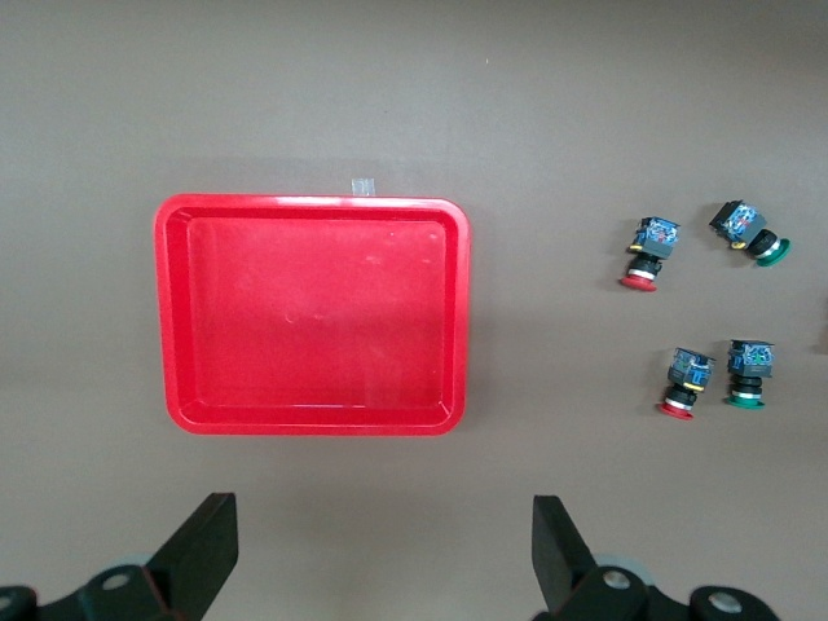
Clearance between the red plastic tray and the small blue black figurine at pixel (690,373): 235 millimetres
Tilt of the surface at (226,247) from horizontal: 1°
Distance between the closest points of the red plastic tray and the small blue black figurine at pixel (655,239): 171 millimetres
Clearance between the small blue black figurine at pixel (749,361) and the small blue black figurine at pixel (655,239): 131 millimetres
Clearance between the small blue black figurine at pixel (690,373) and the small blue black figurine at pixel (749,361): 34 millimetres
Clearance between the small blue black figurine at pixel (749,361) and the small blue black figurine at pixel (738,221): 89 millimetres
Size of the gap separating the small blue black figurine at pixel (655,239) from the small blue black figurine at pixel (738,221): 42 millimetres
